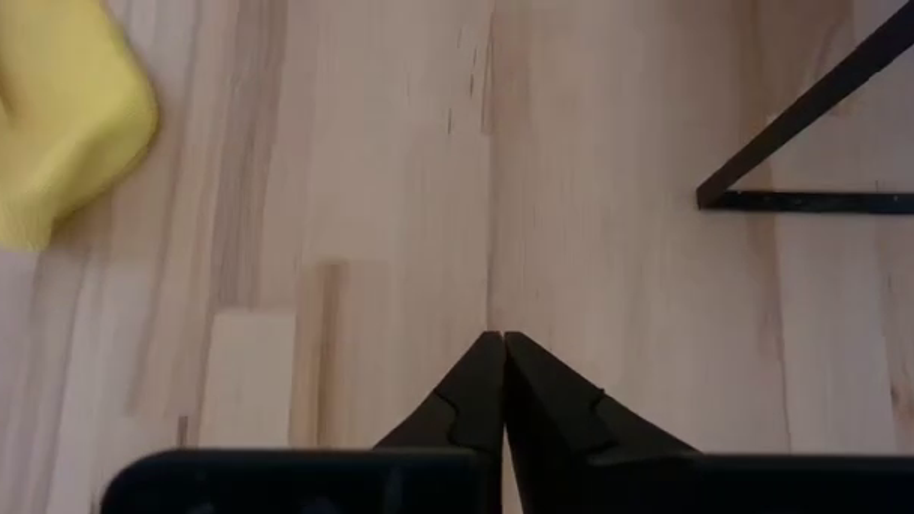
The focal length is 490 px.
- Give the distance from the end effector fingertips to the yellow cloth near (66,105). I need it in cm. Digits only.
= 26
